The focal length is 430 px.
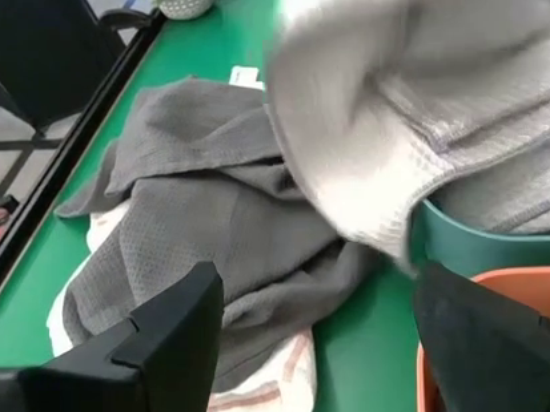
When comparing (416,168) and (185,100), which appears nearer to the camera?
(416,168)

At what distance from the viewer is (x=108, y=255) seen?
0.306 meters

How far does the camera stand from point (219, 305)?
0.310ft

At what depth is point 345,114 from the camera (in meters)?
0.229

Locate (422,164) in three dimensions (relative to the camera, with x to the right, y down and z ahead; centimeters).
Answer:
(7.6, -2.2, 22.1)

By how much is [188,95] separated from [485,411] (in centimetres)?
41.9

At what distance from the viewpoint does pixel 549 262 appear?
0.212 m

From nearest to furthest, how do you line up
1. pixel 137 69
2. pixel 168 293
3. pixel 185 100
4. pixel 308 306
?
1. pixel 168 293
2. pixel 308 306
3. pixel 185 100
4. pixel 137 69

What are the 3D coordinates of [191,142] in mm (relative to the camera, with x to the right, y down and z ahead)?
(-75, -56, 384)

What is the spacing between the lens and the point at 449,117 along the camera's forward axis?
22.0 centimetres

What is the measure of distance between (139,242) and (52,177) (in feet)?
0.871

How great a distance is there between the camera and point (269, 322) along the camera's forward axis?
29.2 centimetres

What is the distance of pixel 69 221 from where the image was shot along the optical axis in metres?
0.463

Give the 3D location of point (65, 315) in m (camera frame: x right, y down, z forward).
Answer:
(-0.150, 0.079, 0.308)

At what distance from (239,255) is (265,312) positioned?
4.4 cm

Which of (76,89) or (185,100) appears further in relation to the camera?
(76,89)

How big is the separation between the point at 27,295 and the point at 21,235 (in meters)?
0.075

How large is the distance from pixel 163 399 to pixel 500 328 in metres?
0.054

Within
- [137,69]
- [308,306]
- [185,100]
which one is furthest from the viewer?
[137,69]

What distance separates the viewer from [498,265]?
0.738 feet

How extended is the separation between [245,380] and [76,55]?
199.7 cm

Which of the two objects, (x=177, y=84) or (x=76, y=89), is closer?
(x=177, y=84)

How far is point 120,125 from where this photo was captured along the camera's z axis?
55.0cm
